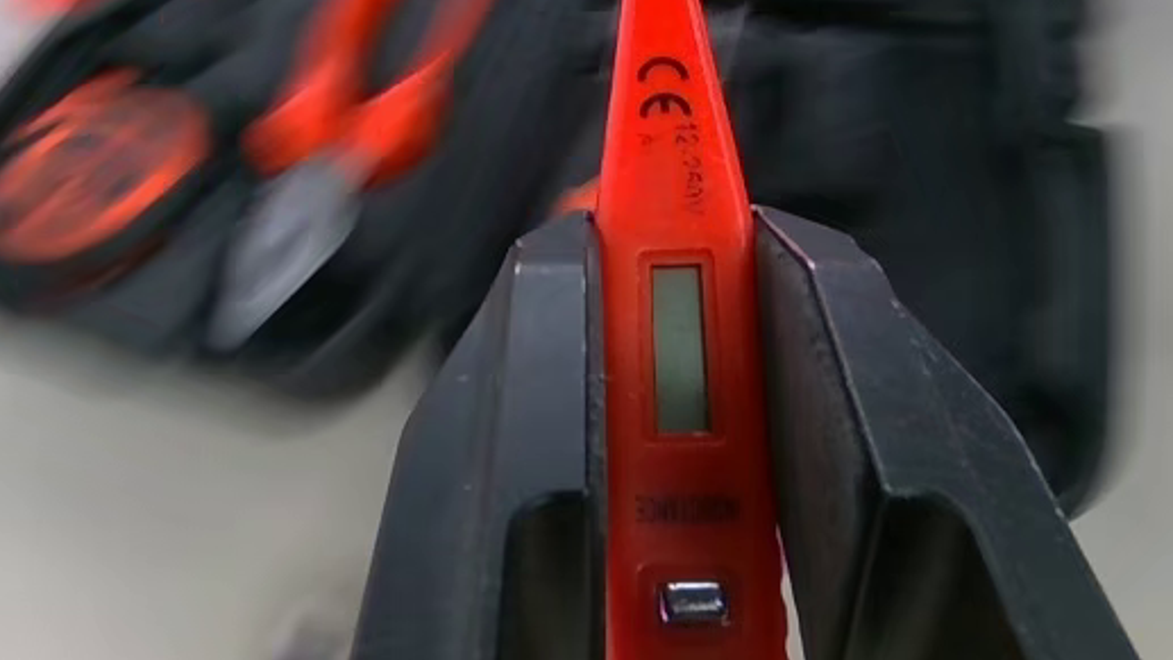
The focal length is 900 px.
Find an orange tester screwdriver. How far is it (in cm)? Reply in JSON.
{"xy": [693, 554], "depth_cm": 8.0}
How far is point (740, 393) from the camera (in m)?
0.084
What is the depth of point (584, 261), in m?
0.082
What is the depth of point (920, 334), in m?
0.071
